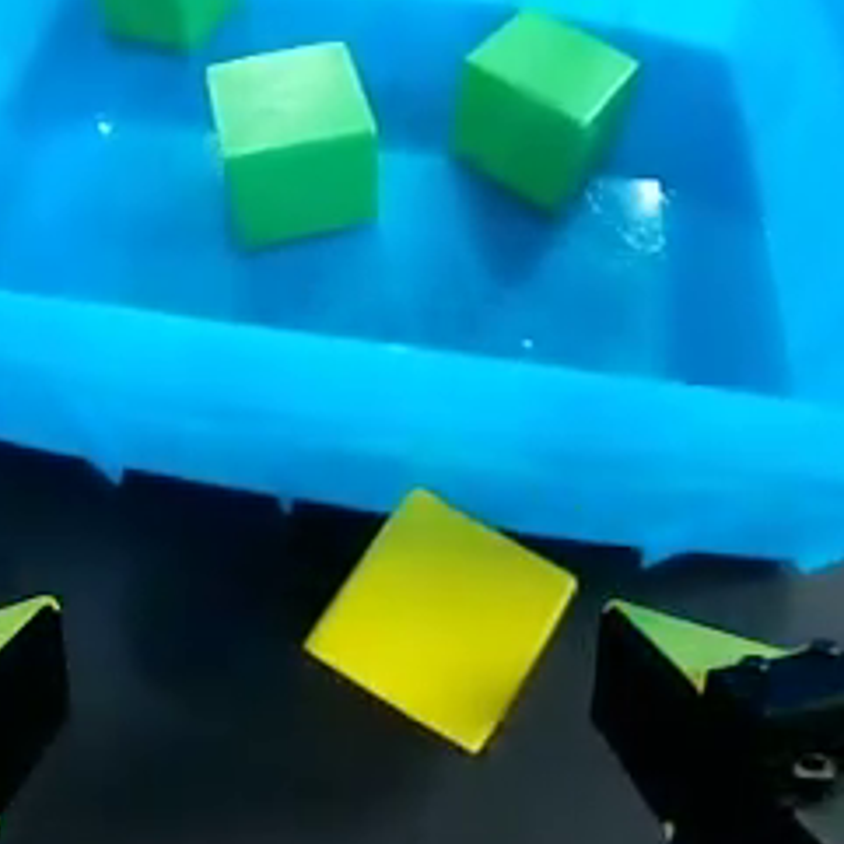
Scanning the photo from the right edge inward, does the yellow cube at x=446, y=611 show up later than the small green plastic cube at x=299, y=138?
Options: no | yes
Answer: no
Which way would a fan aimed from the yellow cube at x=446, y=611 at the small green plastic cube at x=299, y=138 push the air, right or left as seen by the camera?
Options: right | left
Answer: left
